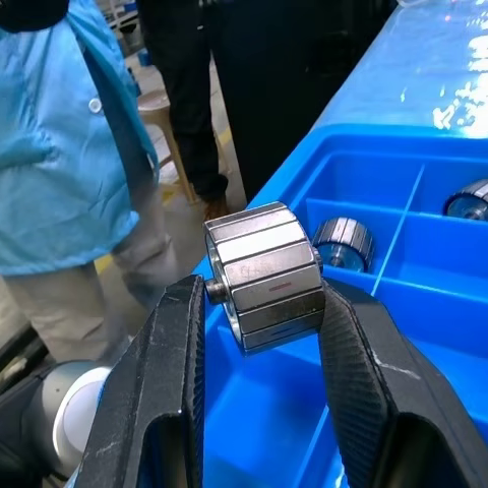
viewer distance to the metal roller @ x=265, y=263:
9.1cm
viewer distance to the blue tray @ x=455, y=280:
19.4cm
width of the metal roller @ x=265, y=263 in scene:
2.7cm
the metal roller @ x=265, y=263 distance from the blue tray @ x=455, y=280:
14.9cm
